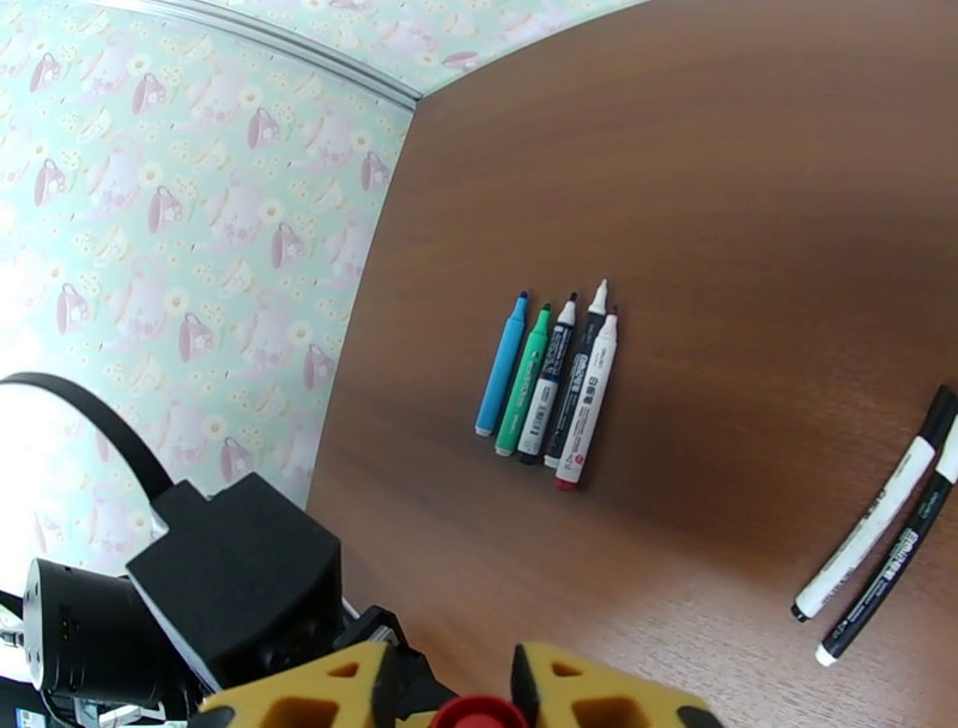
<question>If the camera may only move in a straight line, which of the white pen located at column 604, row 350 or the stubby red plastic cap located at column 493, row 711 is the shorter trip to bump?</question>
<answer>The stubby red plastic cap.</answer>
<question>If the arms must not cross, with one working from the image's left and the other from its right, which object goes to the left arm, the white pen located at column 604, row 350 or the black pen located at column 860, row 607?</question>
<answer>The white pen.</answer>
<question>Which side of the black pen located at column 860, row 607 would I tap, left or right as seen in the image, to move it farther from the stubby red plastic cap located at column 493, row 711?</question>
<answer>Left.</answer>
<question>If the items were listed from top to bottom as they appear in the image, would the white pen located at column 604, row 350 come after the black pen located at column 860, row 607?</question>
<answer>No.</answer>
<question>Flicking between left and right images of a stereo camera here, which would appear to jump more: the black pen located at column 860, row 607 or the stubby red plastic cap located at column 493, row 711?</question>
<answer>The stubby red plastic cap.</answer>
